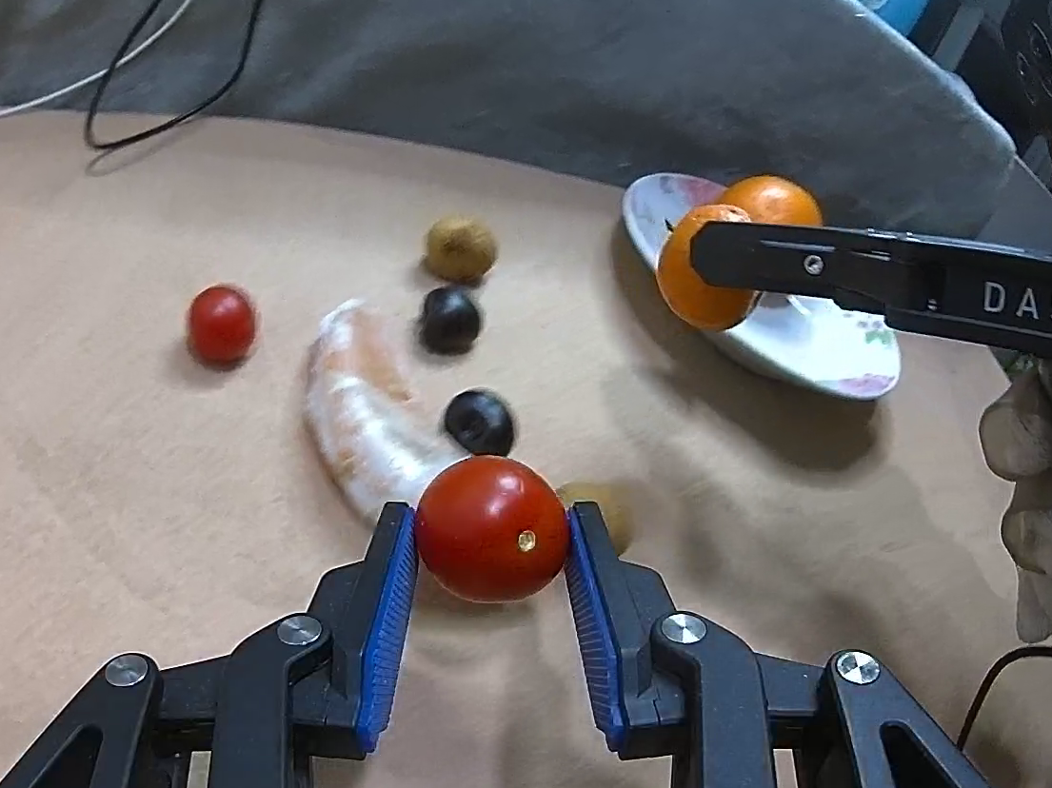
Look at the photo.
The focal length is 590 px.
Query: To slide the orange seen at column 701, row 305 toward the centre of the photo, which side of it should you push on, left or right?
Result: Right.
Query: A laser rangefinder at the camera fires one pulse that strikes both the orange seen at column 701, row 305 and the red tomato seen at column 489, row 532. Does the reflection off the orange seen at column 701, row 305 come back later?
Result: Yes.
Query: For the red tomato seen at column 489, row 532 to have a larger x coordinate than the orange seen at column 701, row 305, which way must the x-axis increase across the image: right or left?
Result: Left.
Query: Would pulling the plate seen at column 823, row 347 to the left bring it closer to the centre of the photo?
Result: Yes.
